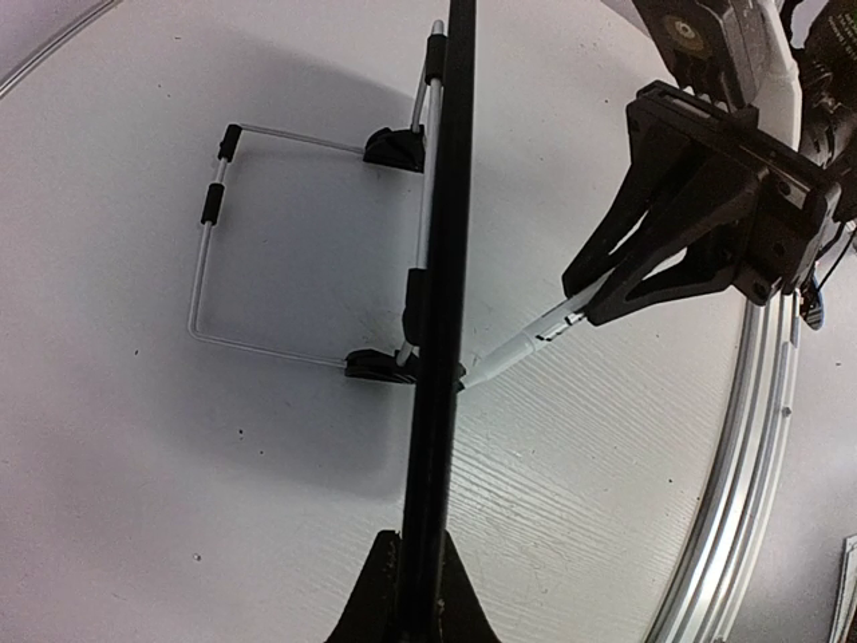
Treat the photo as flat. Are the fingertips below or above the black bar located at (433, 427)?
below
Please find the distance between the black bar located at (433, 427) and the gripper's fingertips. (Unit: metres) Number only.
0.048
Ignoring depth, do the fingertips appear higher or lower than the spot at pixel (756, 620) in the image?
higher
